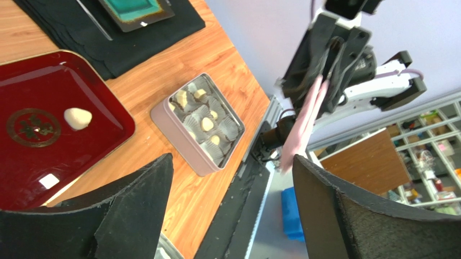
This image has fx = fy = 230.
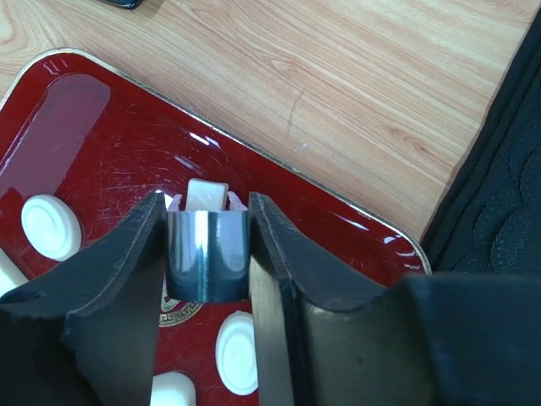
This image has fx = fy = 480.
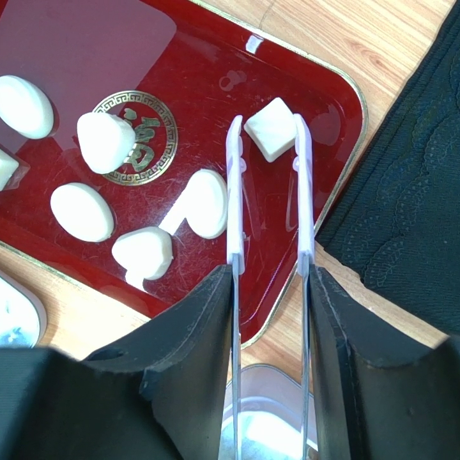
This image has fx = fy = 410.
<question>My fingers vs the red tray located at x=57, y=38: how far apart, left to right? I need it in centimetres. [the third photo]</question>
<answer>left: 12.3 cm</answer>
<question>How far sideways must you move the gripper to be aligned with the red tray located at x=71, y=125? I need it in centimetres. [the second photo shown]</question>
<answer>left: 7.5 cm</answer>
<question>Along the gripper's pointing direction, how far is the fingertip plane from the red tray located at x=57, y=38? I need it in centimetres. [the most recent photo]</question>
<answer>about 15.5 cm</answer>
